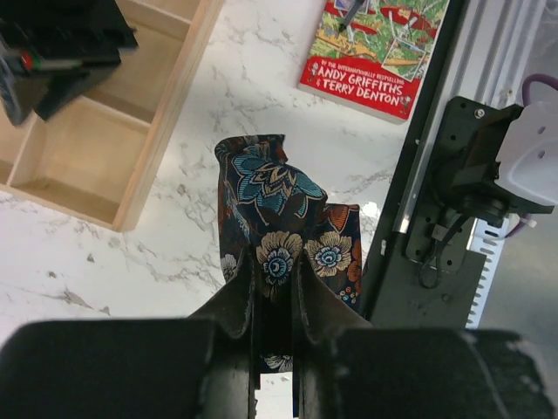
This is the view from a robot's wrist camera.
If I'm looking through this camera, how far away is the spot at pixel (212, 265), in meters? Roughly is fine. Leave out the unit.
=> 0.39
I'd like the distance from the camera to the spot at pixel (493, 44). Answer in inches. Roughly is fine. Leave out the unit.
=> 16
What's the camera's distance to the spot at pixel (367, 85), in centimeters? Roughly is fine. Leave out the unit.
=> 38
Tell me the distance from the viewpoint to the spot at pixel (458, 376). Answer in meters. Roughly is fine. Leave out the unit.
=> 0.03
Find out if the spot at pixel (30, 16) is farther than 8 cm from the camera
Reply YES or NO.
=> YES
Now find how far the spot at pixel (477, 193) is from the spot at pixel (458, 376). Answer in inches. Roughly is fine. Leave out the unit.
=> 12
